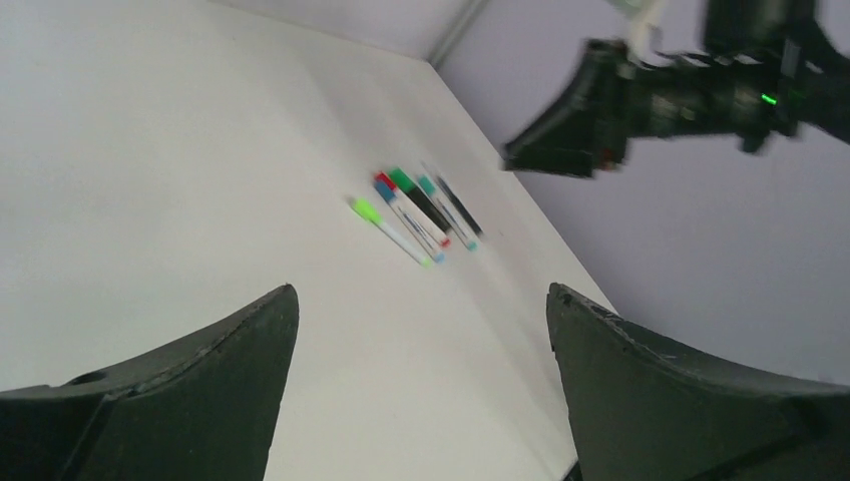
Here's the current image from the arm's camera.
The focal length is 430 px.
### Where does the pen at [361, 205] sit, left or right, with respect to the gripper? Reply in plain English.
My answer: left.

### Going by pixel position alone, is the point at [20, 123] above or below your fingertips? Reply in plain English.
The point at [20, 123] appears above the fingertips in the camera image.

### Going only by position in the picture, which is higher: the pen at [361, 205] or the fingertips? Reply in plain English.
The pen at [361, 205] is higher in the picture.

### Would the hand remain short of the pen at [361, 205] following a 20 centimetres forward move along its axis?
yes

